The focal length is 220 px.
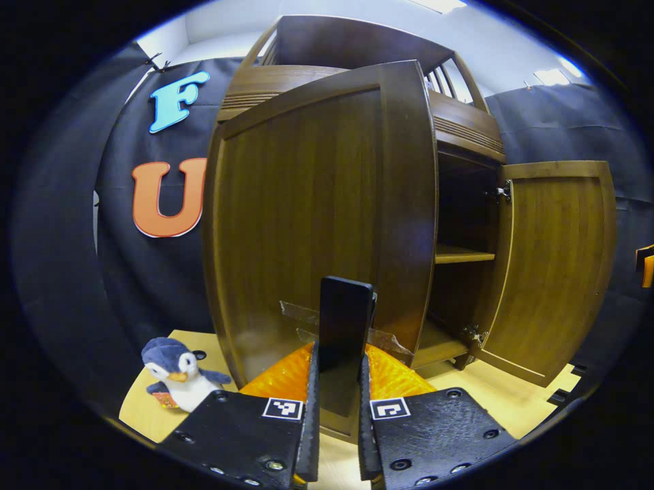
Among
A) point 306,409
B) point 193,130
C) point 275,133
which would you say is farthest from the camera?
point 193,130

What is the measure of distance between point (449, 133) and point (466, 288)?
39.2 centimetres

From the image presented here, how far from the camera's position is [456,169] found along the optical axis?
0.382 m

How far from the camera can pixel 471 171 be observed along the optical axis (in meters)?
0.372

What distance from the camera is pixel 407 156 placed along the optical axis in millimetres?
121

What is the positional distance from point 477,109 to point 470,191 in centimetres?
22.6

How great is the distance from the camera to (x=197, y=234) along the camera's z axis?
60.4 cm

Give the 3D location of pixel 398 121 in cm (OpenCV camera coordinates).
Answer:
(4.6, -9.5, 12.0)

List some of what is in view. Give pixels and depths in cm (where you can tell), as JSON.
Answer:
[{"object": "pale wooden floor", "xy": [493, 401]}, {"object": "small blue-and-white plush penguin", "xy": [178, 373], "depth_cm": 21.3}]

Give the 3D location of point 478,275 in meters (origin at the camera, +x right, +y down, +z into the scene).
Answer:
(0.336, 0.078, 0.396)

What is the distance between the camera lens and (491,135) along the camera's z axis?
0.298 metres

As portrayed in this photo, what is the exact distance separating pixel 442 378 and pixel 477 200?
0.497 m

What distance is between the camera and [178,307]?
23.85 inches

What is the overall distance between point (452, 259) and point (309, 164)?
0.296 meters

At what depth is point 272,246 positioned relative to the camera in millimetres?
198

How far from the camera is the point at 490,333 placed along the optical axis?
0.336 metres

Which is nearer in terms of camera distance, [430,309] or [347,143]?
[347,143]

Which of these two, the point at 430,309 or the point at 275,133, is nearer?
the point at 275,133
